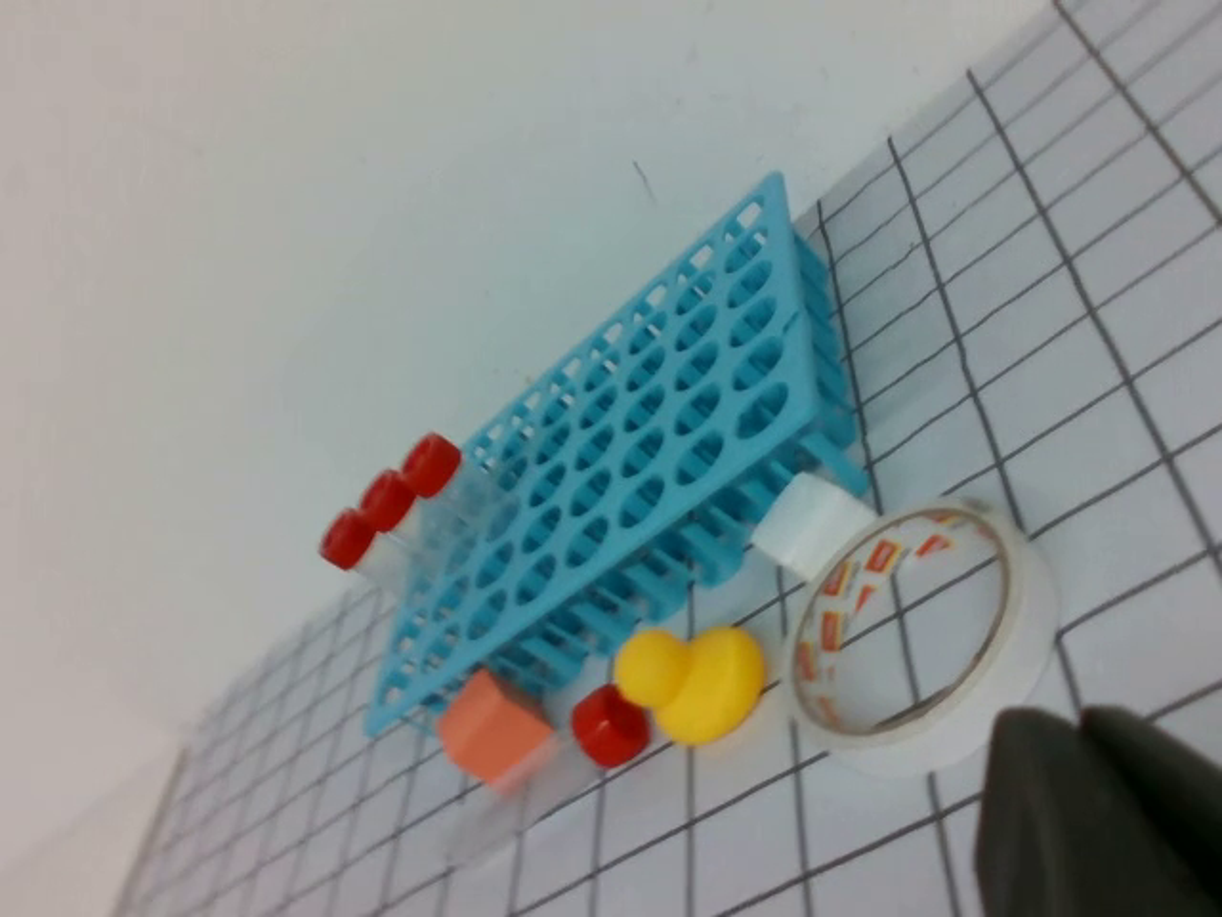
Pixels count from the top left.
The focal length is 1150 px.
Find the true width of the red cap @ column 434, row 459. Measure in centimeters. about 2.9 centimeters
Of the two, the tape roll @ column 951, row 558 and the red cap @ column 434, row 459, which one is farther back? the red cap
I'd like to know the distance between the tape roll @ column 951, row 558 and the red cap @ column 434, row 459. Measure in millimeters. about 250 millimeters
